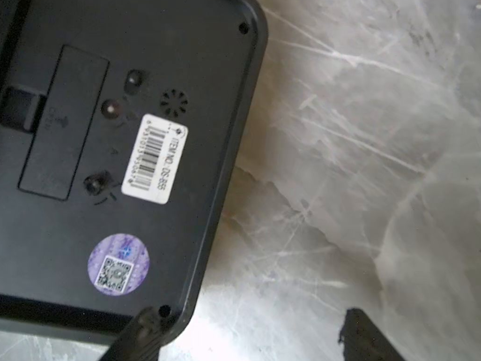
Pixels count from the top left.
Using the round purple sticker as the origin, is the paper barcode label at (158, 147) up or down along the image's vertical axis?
up
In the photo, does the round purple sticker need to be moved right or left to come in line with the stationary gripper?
right
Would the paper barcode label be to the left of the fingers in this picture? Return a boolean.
true
